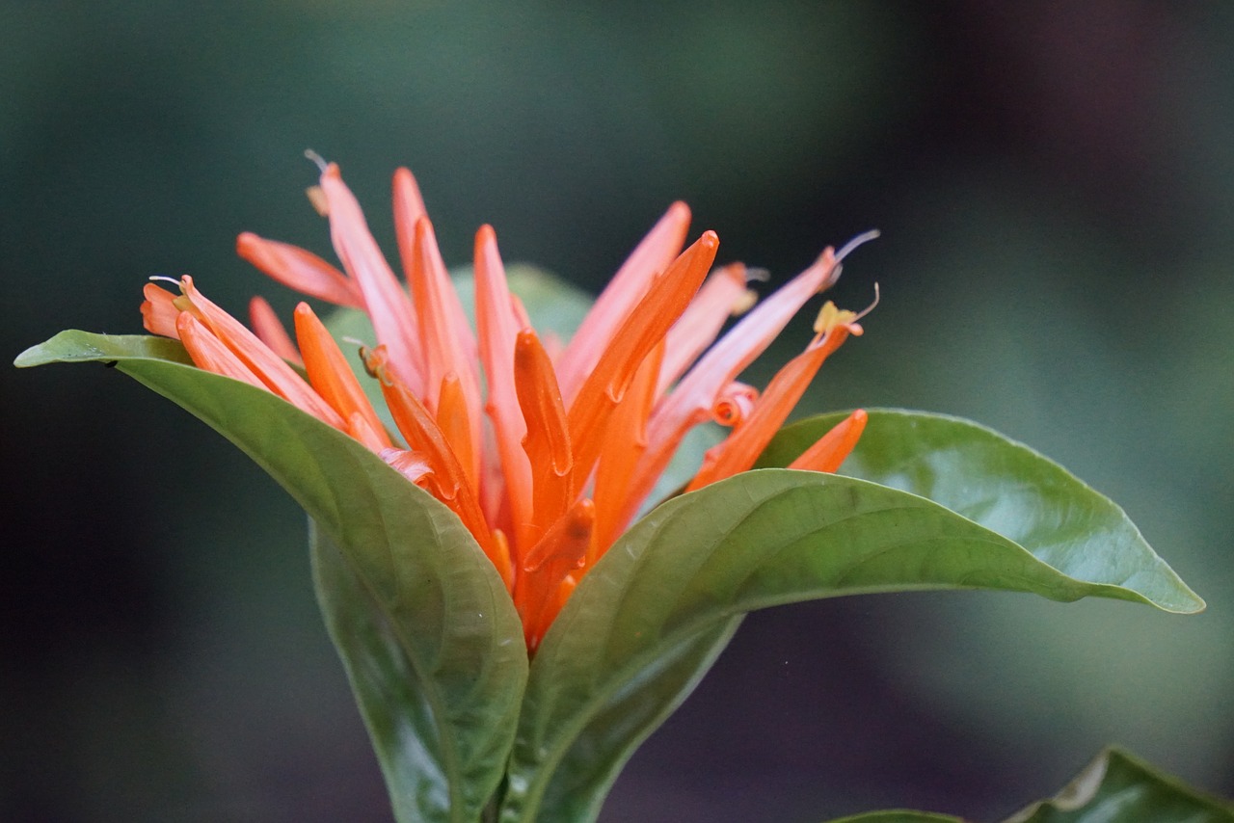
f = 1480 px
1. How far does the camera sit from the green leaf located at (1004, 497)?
The camera is 0.133 meters from the green leaf located at (1004, 497).
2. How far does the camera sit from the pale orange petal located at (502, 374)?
The camera is 0.133 meters from the pale orange petal located at (502, 374).
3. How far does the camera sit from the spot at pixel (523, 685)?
The camera is 0.127 meters from the spot at pixel (523, 685).
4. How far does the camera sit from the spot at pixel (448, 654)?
The camera is 0.125 meters from the spot at pixel (448, 654).
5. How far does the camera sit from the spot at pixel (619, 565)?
The camera is 0.122 meters from the spot at pixel (619, 565).
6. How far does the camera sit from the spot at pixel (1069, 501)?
The camera is 0.128 meters from the spot at pixel (1069, 501).
